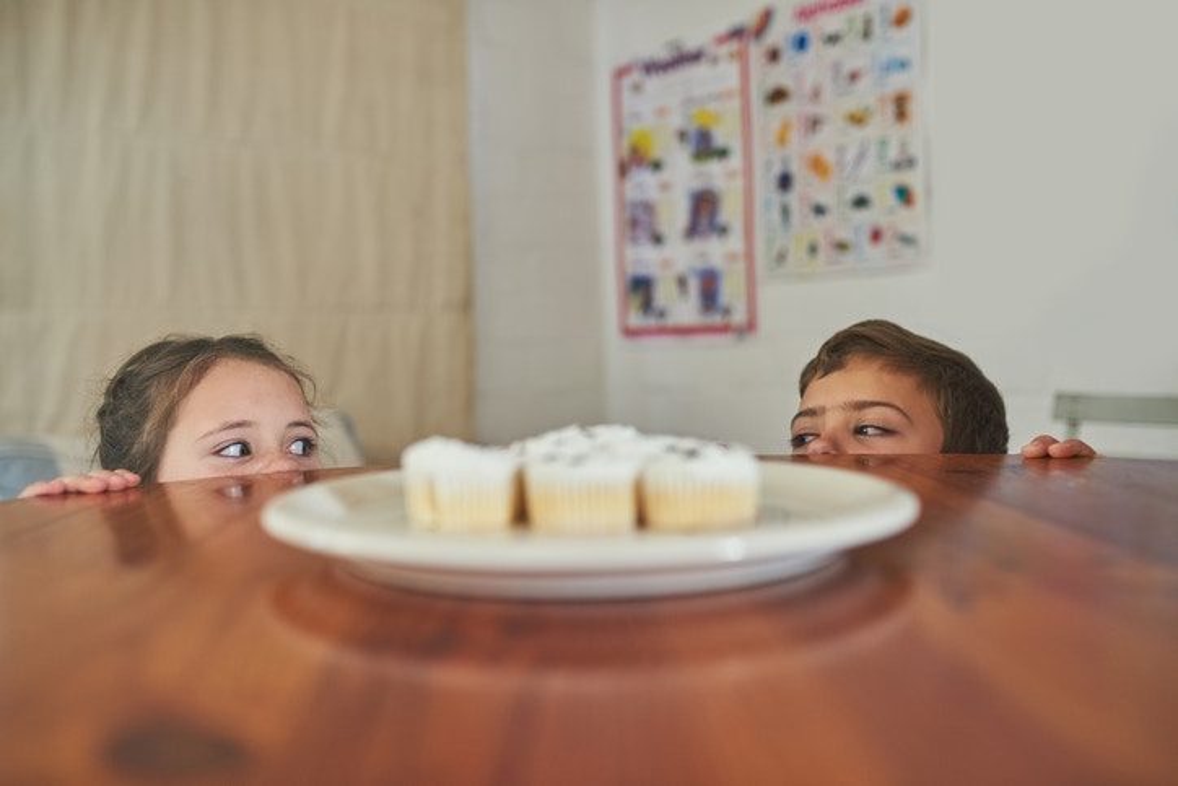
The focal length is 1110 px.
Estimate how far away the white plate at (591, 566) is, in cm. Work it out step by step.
Opposite edges: (265, 529), (922, 512)
Physical size: about 25.5 cm
Size in the image = sqrt((922 - 265)^2 + (529 - 512)^2) = 657 px
Distance from the camera = focal length * physical size / size in the image = 1110 * 25.5 / 657 = 43.1 cm
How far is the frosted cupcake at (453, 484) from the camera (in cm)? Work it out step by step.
Opposite edges: (402, 484), (519, 484)
Physical size: about 5.3 cm
Size in the image = 519 - 402 = 117 px
Distance from the camera = focal length * physical size / size in the image = 1110 * 5.3 / 117 = 50.3 cm
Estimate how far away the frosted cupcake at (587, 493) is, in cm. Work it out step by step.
Opposite edges: (523, 493), (636, 493)
Physical size: about 4.9 cm
Size in the image = 636 - 523 = 113 px
Distance from the camera = focal length * physical size / size in the image = 1110 * 4.9 / 113 = 48.1 cm
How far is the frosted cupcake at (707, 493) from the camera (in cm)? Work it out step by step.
Opposite edges: (639, 487), (761, 487)
Physical size: about 5.4 cm
Size in the image = 761 - 639 = 122 px
Distance from the camera = focal length * physical size / size in the image = 1110 * 5.4 / 122 = 49.1 cm
